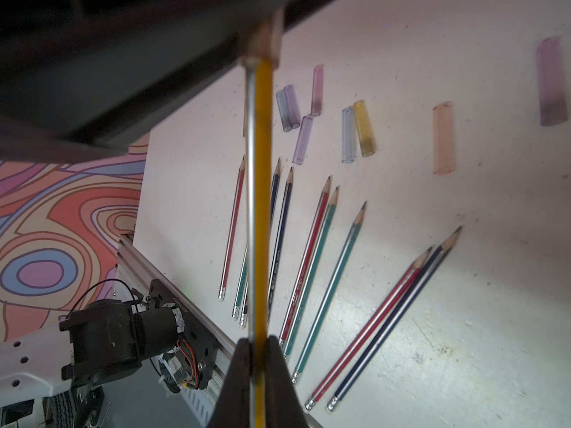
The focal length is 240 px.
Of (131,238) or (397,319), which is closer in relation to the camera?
(397,319)

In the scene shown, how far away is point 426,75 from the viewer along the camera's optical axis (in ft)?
0.69

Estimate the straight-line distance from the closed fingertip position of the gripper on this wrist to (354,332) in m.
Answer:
0.15

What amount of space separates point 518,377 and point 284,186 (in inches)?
8.78

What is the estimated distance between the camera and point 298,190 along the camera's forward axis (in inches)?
10.61

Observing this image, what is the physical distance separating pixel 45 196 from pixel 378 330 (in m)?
0.61

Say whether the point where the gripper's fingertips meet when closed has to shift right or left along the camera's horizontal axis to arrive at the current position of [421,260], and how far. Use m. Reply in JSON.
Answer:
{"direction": "right", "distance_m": 0.114}

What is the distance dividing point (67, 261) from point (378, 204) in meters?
0.63

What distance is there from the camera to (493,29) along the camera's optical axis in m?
0.19

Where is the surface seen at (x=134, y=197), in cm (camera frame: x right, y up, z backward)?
(-37.0, 3.8, -55.1)

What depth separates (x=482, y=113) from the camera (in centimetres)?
18.7

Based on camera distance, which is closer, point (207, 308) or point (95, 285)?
point (207, 308)

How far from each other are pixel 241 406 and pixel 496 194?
202mm

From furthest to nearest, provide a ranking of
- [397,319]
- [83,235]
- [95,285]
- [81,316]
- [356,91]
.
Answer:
[95,285]
[83,235]
[81,316]
[356,91]
[397,319]

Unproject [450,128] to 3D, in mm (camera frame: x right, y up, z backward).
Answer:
(124, 61, -197)

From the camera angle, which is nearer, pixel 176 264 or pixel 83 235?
pixel 176 264

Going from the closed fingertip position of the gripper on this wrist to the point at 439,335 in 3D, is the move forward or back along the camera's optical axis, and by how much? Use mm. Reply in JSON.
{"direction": "forward", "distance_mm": 93}

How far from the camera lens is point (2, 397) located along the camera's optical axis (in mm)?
204

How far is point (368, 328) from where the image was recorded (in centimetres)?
21.5

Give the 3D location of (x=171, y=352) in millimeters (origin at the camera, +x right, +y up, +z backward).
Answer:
(-178, -200, -356)

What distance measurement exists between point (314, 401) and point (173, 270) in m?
0.29

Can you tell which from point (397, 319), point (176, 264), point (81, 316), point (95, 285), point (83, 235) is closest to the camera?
point (397, 319)

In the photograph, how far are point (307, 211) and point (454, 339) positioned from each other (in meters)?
0.15

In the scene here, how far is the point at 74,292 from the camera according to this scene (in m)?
0.51

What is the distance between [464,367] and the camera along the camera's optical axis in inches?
7.03

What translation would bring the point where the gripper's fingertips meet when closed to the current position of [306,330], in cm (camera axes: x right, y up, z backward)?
(2.9, -6.1, -15.3)

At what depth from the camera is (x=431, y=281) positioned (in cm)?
19.4
